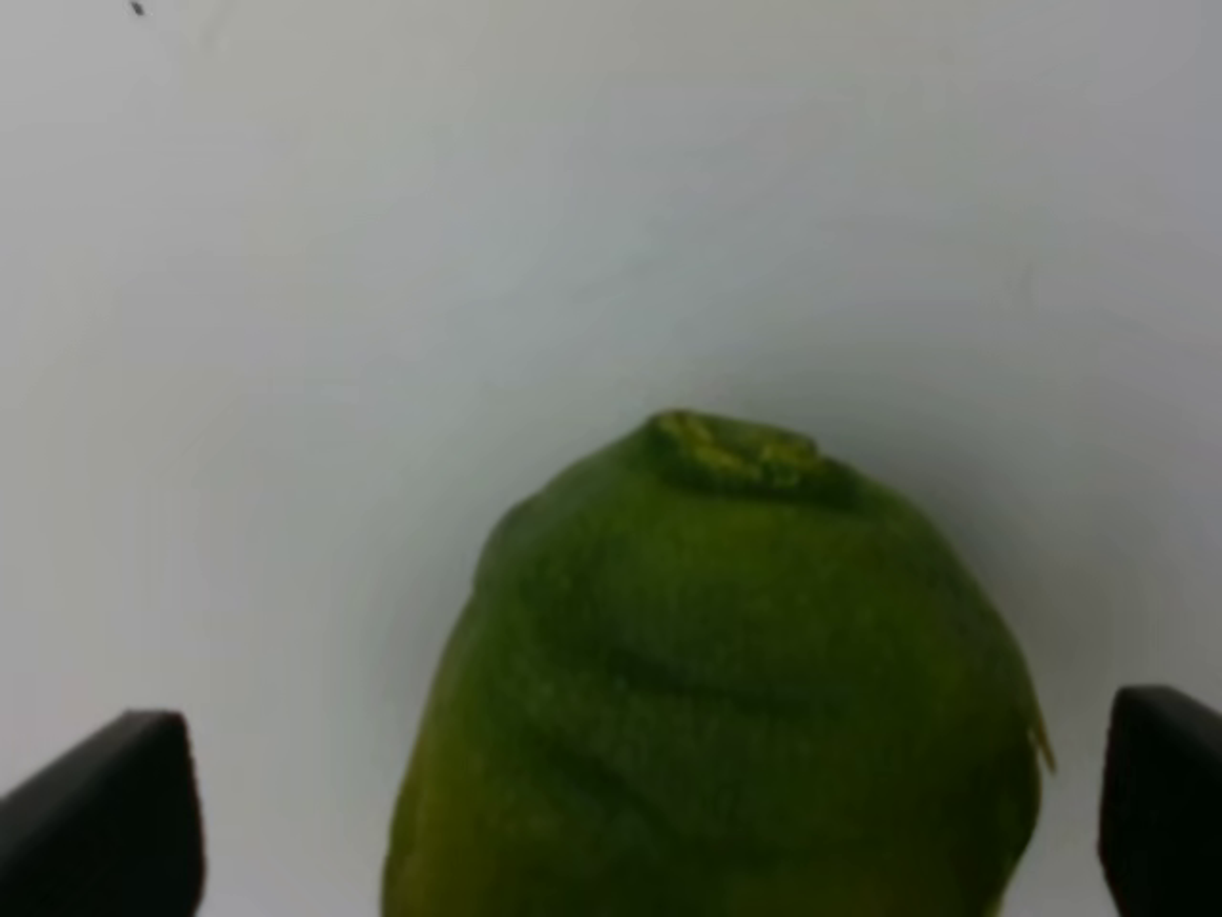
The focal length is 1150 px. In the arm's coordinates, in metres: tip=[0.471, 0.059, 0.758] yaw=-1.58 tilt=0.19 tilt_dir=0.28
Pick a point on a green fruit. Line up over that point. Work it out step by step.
Green fruit: at (732, 692)
Going straight down, the gripper lands at: (654, 762)
Error right in the image ≈ 0.007 m
Error up in the image ≈ 0.016 m
Image right, in the arm's axes = (cos(yaw), sin(yaw)) = (cos(-1.58), sin(-1.58)) = (-0.009, -1.000)
Image up, in the arm's axes = (-sin(yaw), cos(yaw)) = (1.000, -0.009)
Move = error right * image right + error up * image up = 0.007 * (-0.009, -1.000) + 0.016 * (1.000, -0.009) = (0.016, -0.007) m
Target = tip + move = (0.471, 0.059) + (0.016, -0.007) = (0.487, 0.052) m
Distance to move = sqrt(0.016^2 + (-0.007)^2) = 0.017 m
Lined up already (within 0.02 m)? 0.017 < 0.02, so yes
